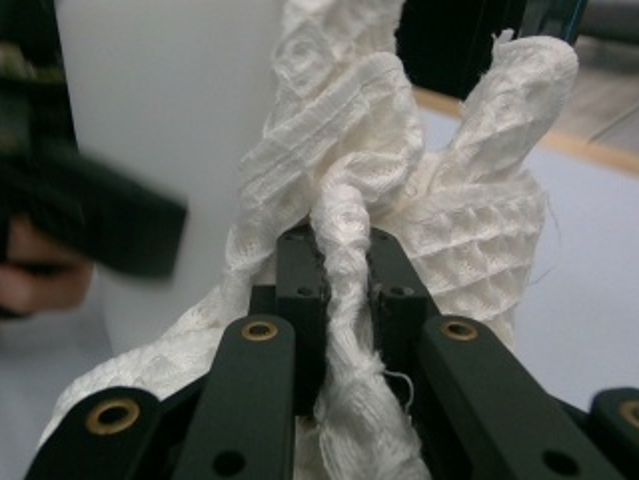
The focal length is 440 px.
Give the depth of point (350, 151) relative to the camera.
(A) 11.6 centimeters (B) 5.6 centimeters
A
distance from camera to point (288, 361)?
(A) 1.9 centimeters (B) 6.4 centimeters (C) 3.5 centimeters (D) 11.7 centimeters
B
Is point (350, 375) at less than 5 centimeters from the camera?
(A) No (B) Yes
A
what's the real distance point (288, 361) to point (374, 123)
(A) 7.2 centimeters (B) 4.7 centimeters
A
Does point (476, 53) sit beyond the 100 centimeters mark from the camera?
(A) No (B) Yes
B
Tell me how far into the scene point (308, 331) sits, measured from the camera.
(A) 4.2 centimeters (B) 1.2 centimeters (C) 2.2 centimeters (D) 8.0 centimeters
D
